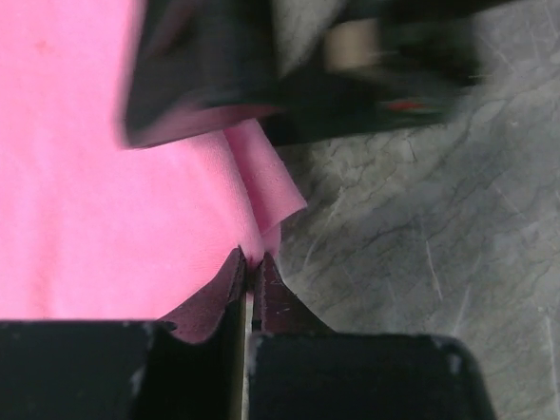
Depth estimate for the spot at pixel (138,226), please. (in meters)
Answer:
0.176m
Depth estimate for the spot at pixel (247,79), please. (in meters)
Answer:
0.071m
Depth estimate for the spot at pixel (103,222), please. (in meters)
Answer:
0.177m
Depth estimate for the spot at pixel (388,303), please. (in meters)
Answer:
0.193m
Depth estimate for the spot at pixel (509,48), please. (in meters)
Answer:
0.179m
